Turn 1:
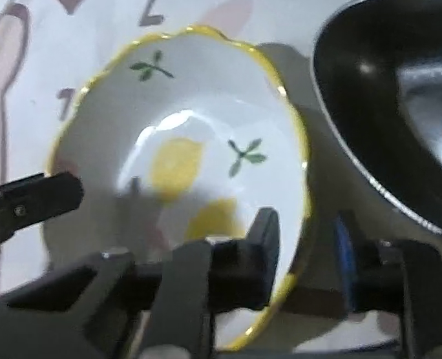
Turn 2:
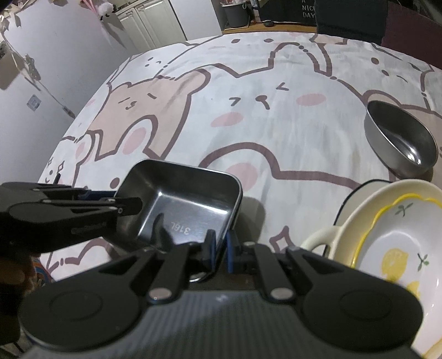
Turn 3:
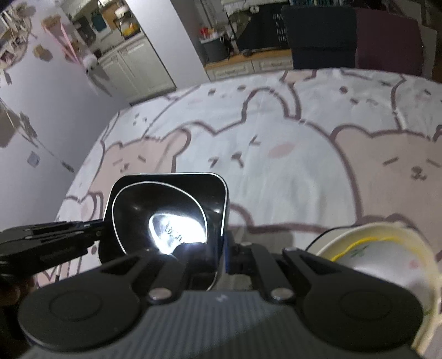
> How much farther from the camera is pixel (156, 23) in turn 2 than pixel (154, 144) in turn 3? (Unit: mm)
1295 millimeters.
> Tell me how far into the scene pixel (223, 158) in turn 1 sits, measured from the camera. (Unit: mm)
213 millimeters.
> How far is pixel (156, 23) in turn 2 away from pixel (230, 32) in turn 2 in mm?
956 millimeters.
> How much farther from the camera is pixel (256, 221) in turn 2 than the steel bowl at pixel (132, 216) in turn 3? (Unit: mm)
35 millimeters.
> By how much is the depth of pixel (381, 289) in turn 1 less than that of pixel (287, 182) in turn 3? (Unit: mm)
217 millimeters.
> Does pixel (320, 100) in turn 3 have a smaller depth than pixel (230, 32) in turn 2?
Yes.
